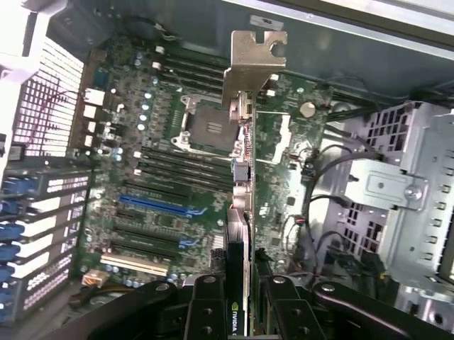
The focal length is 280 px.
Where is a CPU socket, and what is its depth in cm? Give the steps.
Pixel: (207, 134)
Edges: (205, 154), (218, 98)
Size in pixels = sqrt((218 - 205)^2 + (154 - 98)^2) = 57 px
Real size: about 7.5 cm
Distance = focal length * real size / size in pixels = 280 * 7.5 / 57 = 36.8 cm
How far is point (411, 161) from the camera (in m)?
0.30
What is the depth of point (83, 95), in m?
0.33
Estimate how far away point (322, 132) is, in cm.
37.4
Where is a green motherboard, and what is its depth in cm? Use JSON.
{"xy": [169, 161], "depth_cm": 36.6}
